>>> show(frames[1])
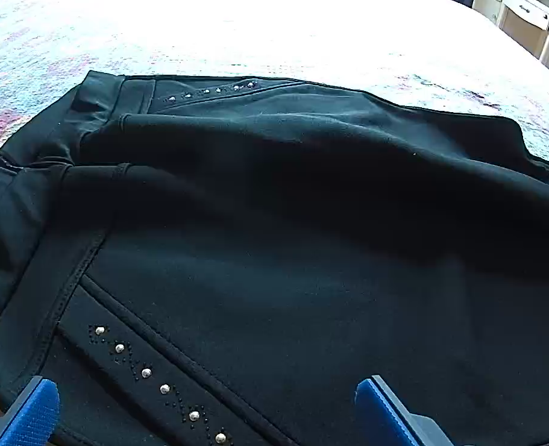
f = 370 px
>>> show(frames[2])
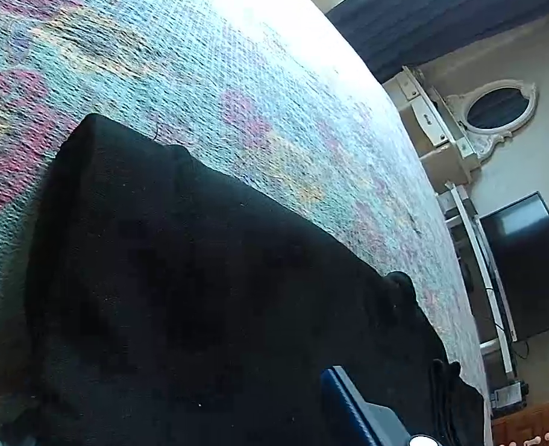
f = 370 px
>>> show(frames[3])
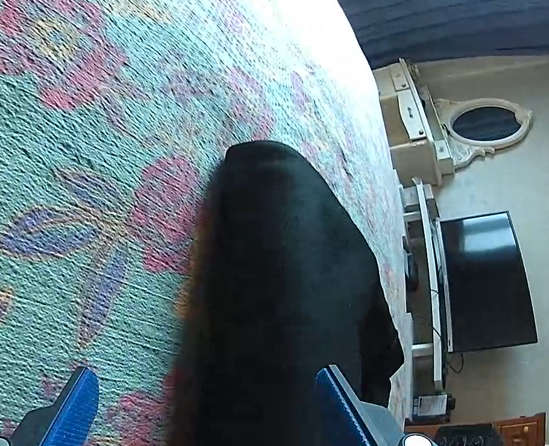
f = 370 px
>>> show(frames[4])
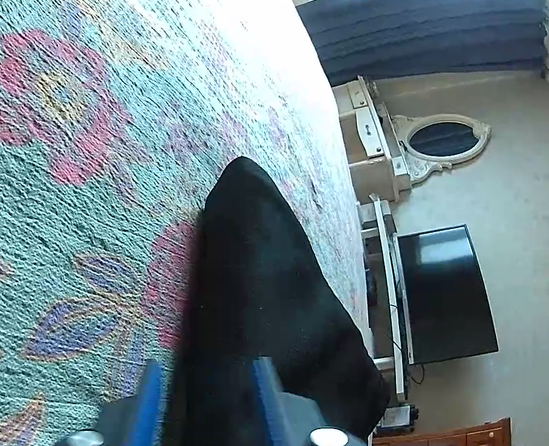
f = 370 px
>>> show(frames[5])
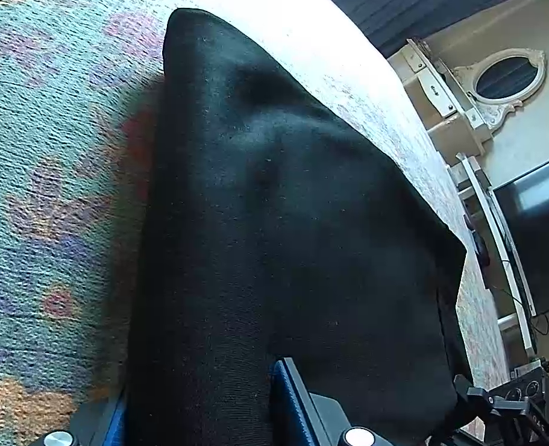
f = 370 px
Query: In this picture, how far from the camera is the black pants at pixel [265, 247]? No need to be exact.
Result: 0.16m
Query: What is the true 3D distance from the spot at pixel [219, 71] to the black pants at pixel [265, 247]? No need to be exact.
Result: 0.11m
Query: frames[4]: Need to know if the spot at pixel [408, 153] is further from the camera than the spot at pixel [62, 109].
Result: Yep
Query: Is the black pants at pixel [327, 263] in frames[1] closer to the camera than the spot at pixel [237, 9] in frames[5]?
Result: Yep
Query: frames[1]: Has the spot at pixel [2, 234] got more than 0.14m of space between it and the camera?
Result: Yep
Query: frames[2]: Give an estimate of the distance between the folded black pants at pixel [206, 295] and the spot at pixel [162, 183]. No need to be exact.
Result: 0.05m
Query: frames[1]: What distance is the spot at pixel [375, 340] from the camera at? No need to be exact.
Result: 0.20m
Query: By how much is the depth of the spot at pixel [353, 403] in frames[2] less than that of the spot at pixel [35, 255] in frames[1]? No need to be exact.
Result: 0.12m
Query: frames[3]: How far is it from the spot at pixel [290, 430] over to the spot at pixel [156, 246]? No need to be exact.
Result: 0.09m
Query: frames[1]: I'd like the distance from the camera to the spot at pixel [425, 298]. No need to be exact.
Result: 0.22m
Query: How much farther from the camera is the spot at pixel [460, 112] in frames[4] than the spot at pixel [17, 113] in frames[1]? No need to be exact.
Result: 2.47m
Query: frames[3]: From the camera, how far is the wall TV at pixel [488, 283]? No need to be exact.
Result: 1.70m
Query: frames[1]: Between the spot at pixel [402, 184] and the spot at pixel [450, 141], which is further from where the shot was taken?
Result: The spot at pixel [450, 141]
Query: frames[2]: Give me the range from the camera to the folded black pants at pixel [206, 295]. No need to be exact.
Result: 0.14m
